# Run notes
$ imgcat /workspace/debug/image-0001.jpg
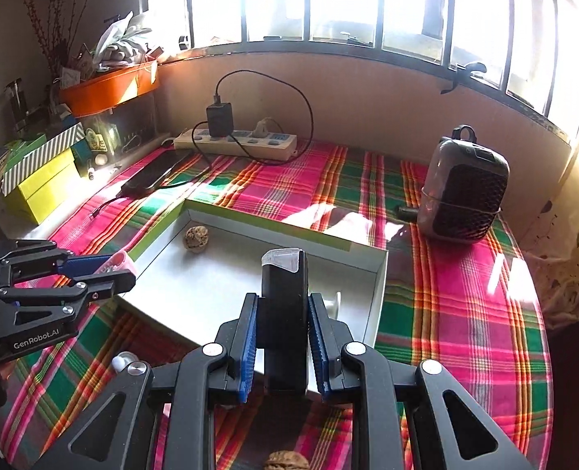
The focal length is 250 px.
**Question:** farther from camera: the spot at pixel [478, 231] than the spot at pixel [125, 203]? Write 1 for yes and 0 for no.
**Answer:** 0

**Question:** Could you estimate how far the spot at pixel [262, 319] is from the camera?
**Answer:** 10.4 cm

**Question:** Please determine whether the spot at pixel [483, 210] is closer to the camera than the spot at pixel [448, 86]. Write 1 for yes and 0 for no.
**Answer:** 1

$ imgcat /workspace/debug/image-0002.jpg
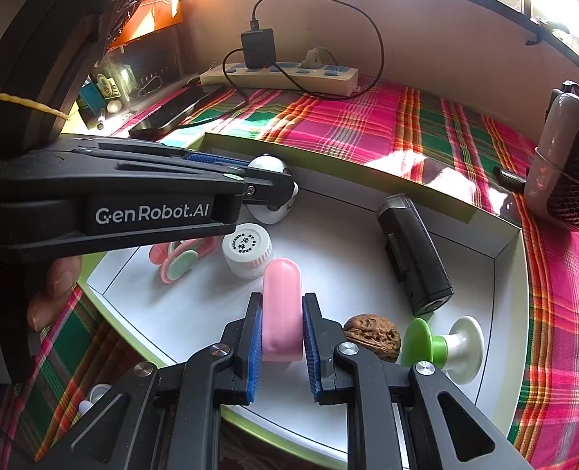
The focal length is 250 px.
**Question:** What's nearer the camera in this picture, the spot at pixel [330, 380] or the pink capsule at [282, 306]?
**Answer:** The spot at pixel [330, 380]

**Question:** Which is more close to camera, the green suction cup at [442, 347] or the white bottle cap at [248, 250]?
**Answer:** The green suction cup

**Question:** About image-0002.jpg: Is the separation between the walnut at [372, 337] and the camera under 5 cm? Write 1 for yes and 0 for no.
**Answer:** 0

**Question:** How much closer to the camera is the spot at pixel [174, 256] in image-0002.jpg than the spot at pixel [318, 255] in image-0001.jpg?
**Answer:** 13.5 cm

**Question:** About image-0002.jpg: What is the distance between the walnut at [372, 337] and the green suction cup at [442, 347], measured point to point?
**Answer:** 3.2 cm

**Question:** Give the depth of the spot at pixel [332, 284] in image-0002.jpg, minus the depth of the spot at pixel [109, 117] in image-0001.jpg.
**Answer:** -27.1 cm

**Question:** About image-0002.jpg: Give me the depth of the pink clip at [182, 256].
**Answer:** 13.5 cm

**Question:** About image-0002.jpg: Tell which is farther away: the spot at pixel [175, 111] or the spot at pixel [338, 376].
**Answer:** The spot at pixel [175, 111]

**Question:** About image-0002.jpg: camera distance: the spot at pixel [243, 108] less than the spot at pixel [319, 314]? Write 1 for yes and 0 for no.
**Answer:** 0

